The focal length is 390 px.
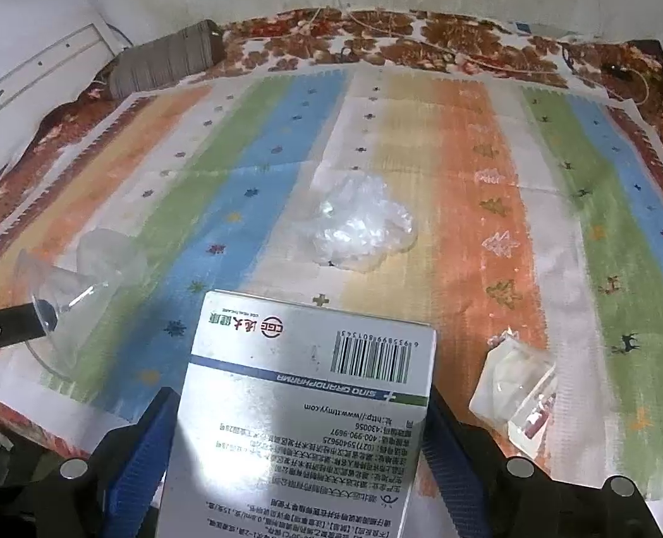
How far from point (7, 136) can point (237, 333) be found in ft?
4.249

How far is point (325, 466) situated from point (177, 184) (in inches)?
22.87

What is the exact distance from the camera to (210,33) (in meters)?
1.031

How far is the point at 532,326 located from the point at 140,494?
14.37 inches

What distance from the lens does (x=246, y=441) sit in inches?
3.64

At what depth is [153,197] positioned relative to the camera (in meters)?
0.566

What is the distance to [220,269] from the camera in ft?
1.427

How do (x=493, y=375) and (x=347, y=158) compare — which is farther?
(x=347, y=158)

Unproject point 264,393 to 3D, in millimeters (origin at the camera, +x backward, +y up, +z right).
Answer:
(-97, -33, -17)

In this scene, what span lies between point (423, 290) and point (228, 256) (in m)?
0.227

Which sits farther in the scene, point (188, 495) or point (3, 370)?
point (3, 370)

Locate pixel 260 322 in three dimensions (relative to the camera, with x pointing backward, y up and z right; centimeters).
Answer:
(-10.5, -1.5, -2.0)

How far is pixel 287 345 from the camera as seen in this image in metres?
0.102

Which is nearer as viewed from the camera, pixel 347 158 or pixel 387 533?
pixel 387 533

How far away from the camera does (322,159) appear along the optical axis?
567 mm

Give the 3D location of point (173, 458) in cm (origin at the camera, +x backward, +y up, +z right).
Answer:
(-9.1, -5.2, -4.3)

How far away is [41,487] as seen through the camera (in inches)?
2.12

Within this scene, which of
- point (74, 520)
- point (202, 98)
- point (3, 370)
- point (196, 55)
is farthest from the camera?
point (196, 55)

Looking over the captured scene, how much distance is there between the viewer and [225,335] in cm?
10.4

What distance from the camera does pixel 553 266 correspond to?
392 millimetres

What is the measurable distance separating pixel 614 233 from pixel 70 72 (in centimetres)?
158.3

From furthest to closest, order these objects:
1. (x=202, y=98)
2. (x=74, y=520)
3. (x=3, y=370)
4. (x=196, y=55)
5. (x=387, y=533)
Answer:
(x=196, y=55) > (x=202, y=98) > (x=3, y=370) > (x=387, y=533) > (x=74, y=520)

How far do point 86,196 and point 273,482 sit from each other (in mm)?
708
